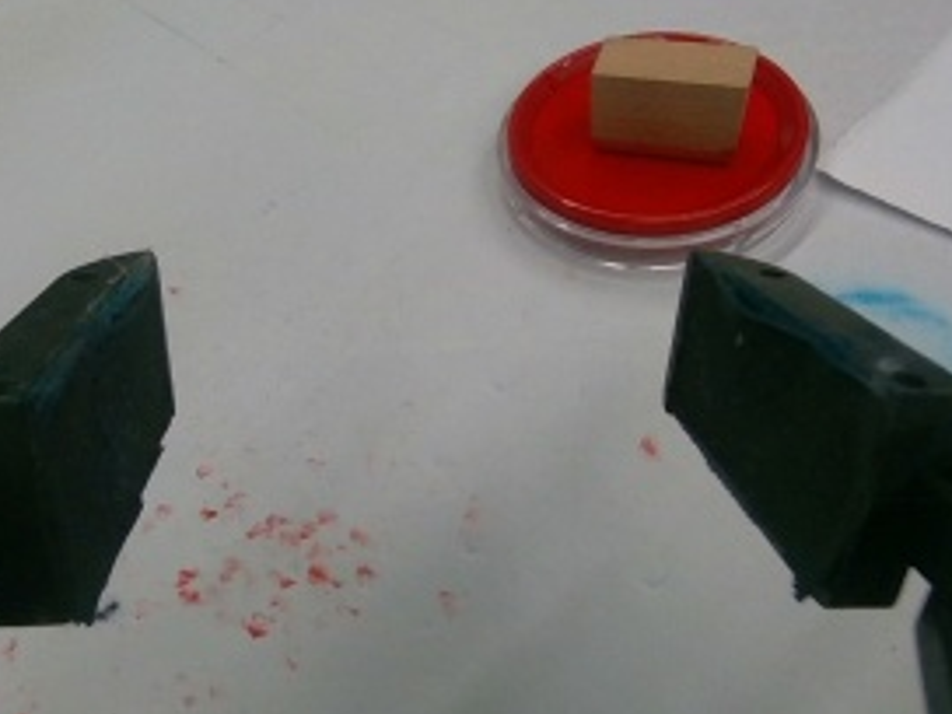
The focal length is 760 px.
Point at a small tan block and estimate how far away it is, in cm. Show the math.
Location: (673, 85)
Opposite edges: (591, 94), (742, 103)
Span in the image = √((742 − 591)² + (103 − 94)²) = 151 px
True span ≈ 3.4 cm
Distance from the camera = focal length × true span ÷ span in the image = 760 × 3.4 ÷ 151 = 17.1 cm
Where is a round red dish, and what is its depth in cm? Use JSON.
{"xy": [621, 194], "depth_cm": 18.7}
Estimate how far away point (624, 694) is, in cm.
13.8
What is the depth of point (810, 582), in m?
0.084
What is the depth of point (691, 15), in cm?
24.3
